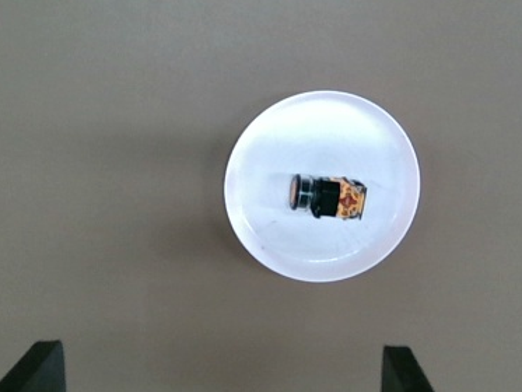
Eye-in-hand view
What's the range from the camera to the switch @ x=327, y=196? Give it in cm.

Roughly 49.8 cm.

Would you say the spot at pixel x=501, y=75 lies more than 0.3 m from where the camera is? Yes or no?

Yes.

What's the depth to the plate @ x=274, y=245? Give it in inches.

Roughly 21.2 in.

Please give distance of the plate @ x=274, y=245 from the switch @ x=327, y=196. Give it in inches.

Roughly 3.1 in.

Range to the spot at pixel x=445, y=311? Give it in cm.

Roughly 56.8 cm.

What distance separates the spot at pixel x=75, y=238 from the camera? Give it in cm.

Roughly 53.3 cm.

